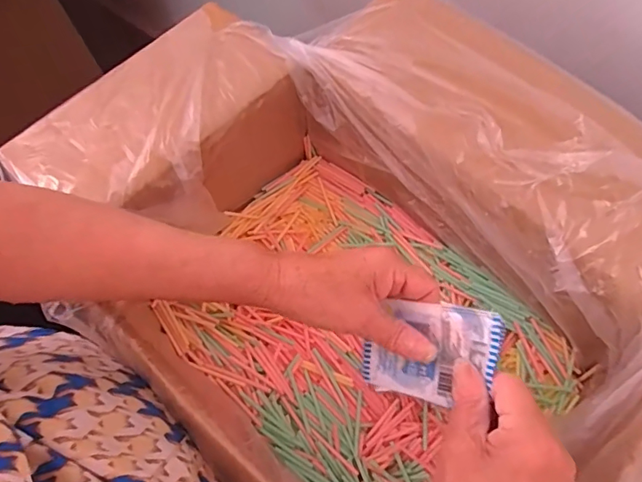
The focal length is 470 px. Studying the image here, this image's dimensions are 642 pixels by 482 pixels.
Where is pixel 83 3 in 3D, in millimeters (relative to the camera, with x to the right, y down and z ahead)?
(-437, -437, 863)

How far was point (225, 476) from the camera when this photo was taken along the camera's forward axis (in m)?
0.318

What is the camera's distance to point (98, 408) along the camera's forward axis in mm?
291

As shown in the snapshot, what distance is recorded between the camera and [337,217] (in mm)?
527

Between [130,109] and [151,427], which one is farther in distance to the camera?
[130,109]

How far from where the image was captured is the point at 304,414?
16.84 inches

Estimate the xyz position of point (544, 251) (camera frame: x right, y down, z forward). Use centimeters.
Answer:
(17.6, 0.8, 36.8)

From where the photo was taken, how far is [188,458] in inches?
12.20

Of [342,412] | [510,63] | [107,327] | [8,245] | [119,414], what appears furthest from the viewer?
[342,412]

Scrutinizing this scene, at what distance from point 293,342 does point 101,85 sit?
294mm

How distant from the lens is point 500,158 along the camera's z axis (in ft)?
1.182

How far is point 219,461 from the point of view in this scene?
0.313 m

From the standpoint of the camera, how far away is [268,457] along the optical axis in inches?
12.82

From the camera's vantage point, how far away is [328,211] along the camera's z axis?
1.732ft

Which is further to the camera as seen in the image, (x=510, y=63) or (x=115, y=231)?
(x=510, y=63)

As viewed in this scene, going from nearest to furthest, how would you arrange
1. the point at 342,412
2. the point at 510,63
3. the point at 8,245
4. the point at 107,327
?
the point at 8,245 < the point at 107,327 < the point at 510,63 < the point at 342,412

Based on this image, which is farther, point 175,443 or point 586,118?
point 586,118

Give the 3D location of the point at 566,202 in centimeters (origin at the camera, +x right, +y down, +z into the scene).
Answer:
(18.4, -2.9, 35.1)

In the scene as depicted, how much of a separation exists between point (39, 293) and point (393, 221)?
33.9 cm

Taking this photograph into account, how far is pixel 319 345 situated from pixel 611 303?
0.254 meters

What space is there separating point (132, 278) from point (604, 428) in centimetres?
34.1

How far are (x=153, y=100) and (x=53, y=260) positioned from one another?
6.85 inches

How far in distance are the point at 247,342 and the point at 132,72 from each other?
0.266 meters
